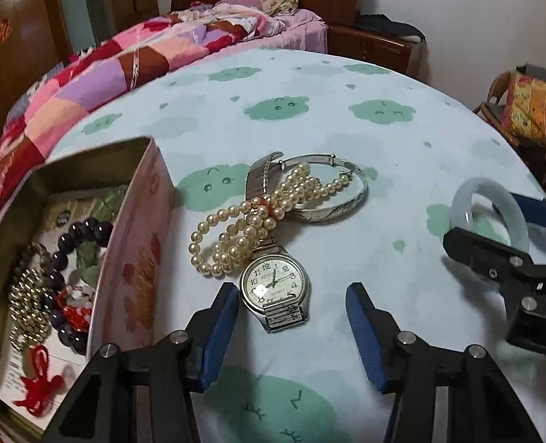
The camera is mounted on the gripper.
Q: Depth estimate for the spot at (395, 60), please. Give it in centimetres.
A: Roughly 106.8 cm.
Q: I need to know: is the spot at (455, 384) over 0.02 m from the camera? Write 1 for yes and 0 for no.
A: 1
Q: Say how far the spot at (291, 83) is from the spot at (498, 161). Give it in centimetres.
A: Roughly 24.3 cm.
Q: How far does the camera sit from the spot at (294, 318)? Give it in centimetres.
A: Roughly 11.3 cm.
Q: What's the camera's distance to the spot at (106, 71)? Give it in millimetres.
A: Roughly 608 mm.
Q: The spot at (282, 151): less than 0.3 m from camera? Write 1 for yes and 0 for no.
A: 1
